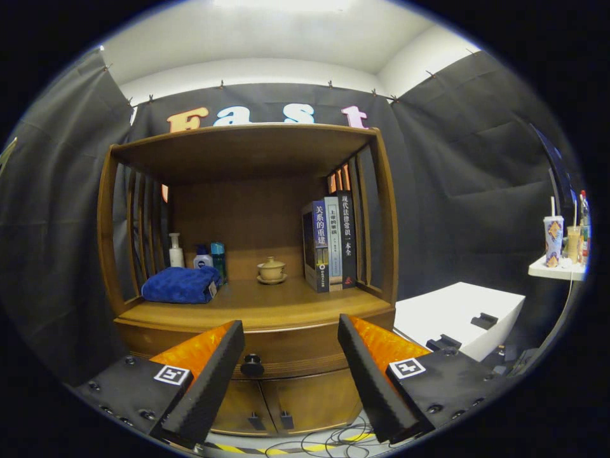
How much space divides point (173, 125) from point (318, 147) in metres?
1.026

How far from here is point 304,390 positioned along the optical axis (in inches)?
11.76

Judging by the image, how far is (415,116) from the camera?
116.7 centimetres

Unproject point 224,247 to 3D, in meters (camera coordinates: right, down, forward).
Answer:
(-0.264, 0.067, 0.648)

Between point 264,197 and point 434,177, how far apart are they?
3.549 feet

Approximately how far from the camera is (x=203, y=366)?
6.8 cm

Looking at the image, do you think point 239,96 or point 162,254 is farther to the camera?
point 239,96

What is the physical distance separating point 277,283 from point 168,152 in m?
0.504

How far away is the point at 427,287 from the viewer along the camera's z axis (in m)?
1.099

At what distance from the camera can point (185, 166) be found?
0.487 meters

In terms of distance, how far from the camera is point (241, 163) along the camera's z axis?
1.742ft

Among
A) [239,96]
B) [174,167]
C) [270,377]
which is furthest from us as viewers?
[239,96]

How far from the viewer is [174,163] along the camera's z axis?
44.3cm

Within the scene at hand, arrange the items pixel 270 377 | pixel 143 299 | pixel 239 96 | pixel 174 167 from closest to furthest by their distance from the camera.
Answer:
pixel 270 377
pixel 143 299
pixel 174 167
pixel 239 96

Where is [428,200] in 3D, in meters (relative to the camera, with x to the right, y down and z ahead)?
(0.780, -0.210, 1.137)

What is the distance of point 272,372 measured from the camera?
11.63 inches

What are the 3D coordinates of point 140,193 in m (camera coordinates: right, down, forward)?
(-0.438, -0.117, 0.426)

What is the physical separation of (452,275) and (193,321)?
133.4 centimetres

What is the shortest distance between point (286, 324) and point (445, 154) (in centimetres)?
138.5

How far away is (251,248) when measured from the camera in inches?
26.21

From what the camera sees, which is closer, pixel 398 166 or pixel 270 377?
pixel 270 377

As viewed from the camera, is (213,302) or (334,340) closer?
(334,340)

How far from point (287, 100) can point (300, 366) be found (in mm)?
1445
